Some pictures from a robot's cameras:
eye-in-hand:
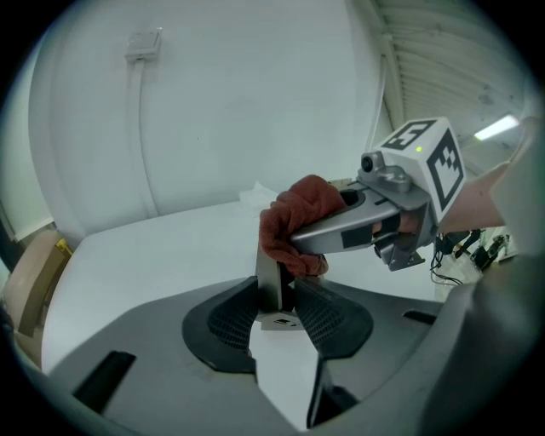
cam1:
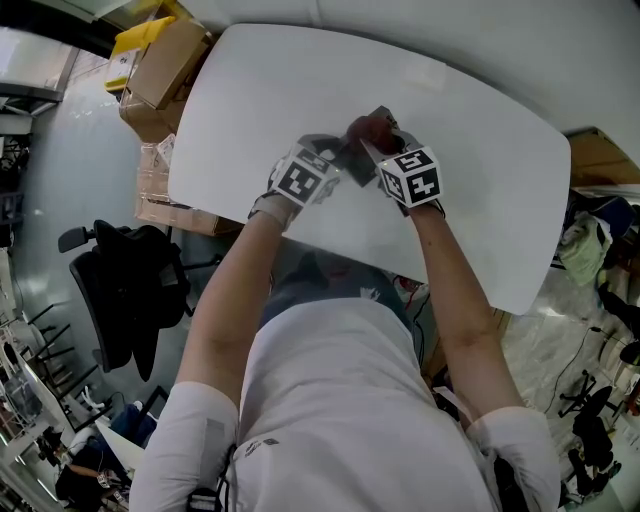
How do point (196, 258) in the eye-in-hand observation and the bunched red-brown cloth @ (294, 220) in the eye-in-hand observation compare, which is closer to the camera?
The bunched red-brown cloth @ (294, 220) in the eye-in-hand observation
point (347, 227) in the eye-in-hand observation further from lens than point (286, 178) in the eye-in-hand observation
No
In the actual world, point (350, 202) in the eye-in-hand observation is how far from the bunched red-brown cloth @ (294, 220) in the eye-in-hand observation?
About 7.9 centimeters
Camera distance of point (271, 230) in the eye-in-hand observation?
About 10.6 centimeters
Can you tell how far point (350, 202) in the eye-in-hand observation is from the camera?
About 13.7 centimeters
